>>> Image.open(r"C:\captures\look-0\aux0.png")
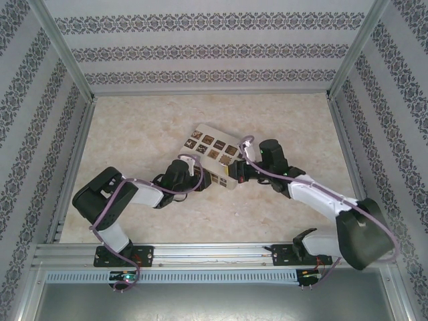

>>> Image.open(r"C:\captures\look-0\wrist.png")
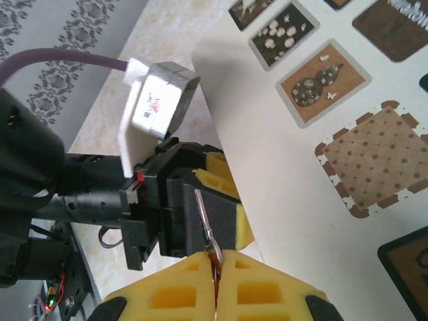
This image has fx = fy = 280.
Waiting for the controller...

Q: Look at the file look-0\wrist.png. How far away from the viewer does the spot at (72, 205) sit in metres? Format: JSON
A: {"estimate_m": 0.202}
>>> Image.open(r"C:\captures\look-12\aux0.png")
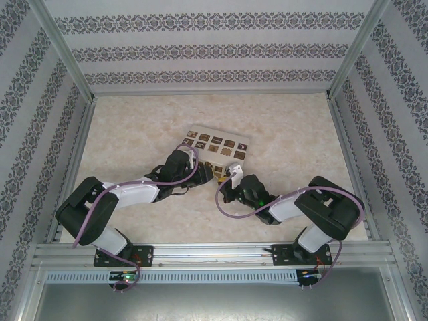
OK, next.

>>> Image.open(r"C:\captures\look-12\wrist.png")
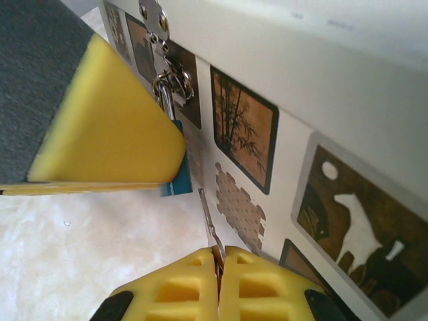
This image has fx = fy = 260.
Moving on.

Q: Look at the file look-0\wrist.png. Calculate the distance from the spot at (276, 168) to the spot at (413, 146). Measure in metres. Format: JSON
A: {"estimate_m": 0.060}
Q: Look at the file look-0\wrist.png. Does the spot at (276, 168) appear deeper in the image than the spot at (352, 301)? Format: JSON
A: {"estimate": true}
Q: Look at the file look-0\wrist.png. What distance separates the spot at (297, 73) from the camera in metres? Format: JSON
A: {"estimate_m": 0.155}
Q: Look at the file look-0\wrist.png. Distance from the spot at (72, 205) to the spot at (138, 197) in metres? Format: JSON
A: {"estimate_m": 0.068}
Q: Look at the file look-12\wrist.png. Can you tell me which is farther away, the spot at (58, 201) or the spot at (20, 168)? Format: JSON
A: {"estimate": "spot at (58, 201)"}
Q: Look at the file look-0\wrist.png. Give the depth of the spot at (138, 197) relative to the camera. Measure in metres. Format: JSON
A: {"estimate_m": 0.169}
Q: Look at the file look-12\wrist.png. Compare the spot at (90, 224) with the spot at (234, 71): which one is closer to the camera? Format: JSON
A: {"estimate": "spot at (234, 71)"}
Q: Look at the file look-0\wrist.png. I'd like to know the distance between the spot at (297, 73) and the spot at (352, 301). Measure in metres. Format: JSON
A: {"estimate_m": 0.115}
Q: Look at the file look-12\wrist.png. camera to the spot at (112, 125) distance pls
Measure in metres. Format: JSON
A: {"estimate_m": 0.061}
